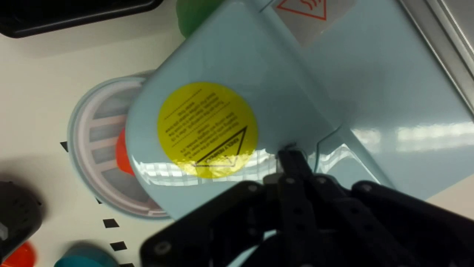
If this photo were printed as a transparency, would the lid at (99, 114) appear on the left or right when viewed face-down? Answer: Right
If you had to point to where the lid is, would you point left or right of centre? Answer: Left
